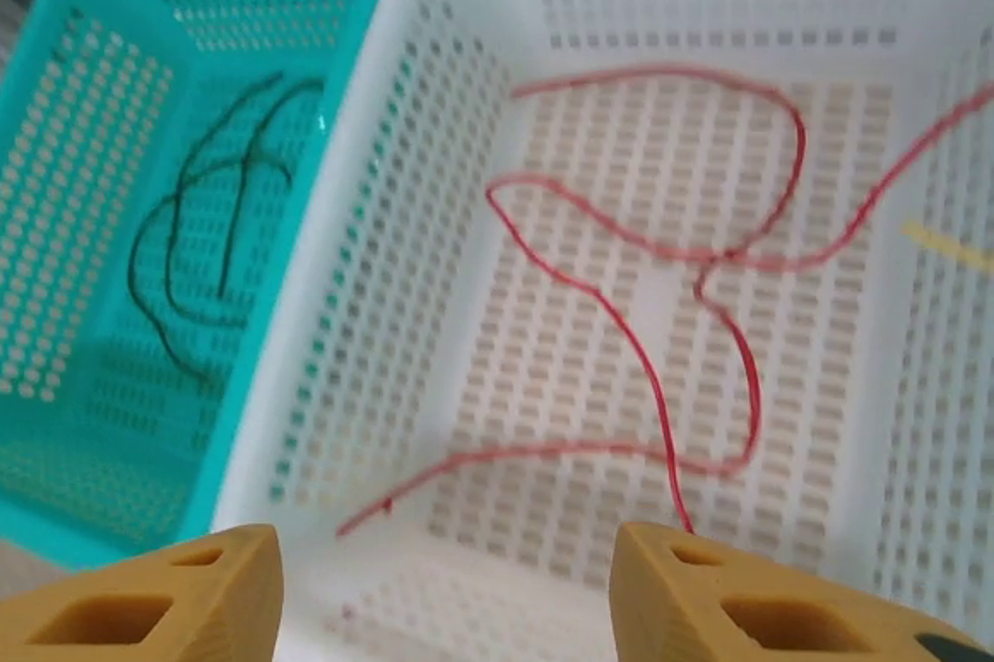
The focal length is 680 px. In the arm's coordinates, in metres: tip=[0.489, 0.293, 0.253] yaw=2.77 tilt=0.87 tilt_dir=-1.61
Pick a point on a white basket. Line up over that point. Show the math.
White basket: pixel (421, 342)
Spot straight below the gripper: (641, 554)
Offset right in the picture ≈ -0.095 m
Offset up in the picture ≈ 0.100 m
Picture right, in the arm's axes = (cos(yaw), sin(yaw)) = (cos(2.77), sin(2.77)) = (-0.932, 0.363)
Picture up, in the arm's axes = (-sin(yaw), cos(yaw)) = (-0.363, -0.932)
Move = offset right * picture right + offset up * picture up = -0.095 * (-0.932, 0.363) + 0.100 * (-0.363, -0.932) = (0.052, -0.128) m
Goal = tip + move = (0.489, 0.293) + (0.052, -0.128) = (0.541, 0.165) m
Distance to move = sqrt(0.052^2 + (-0.128)^2) = 0.138 m
Lined up to begin with (within 0.02 m)? 0.138 >= 0.02, so no
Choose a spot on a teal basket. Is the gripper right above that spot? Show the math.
Teal basket: pixel (57, 428)
Spot straight below the gripper: (641, 554)
Offset right in the picture ≈ -0.365 m
Offset up in the picture ≈ 0.075 m
Picture right, in the arm's axes = (cos(yaw), sin(yaw)) = (cos(2.77), sin(2.77)) = (-0.932, 0.363)
Picture up, in the arm's axes = (-sin(yaw), cos(yaw)) = (-0.363, -0.932)
Move = offset right * picture right + offset up * picture up = -0.365 * (-0.932, 0.363) + 0.075 * (-0.363, -0.932) = (0.313, -0.202) m
Goal = tip + move = (0.489, 0.293) + (0.313, -0.202) = (0.802, 0.091) m
Distance to move = sqrt(0.313^2 + (-0.202)^2) = 0.373 m
Lined up (within 0.02 m)? 0.373 >= 0.02, so no
